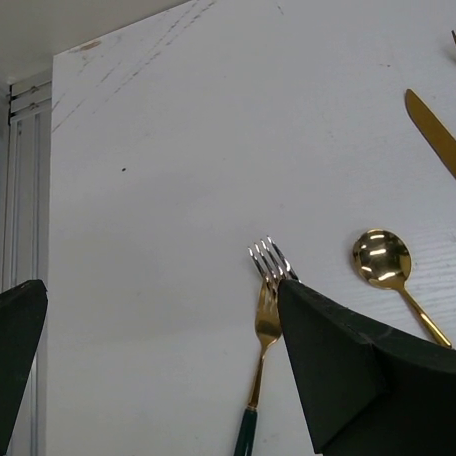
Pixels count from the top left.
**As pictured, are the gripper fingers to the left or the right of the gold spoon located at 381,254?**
left

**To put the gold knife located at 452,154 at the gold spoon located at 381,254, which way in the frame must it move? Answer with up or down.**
down

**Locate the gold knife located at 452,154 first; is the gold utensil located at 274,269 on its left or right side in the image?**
left

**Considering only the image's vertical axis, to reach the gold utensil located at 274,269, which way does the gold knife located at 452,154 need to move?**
down

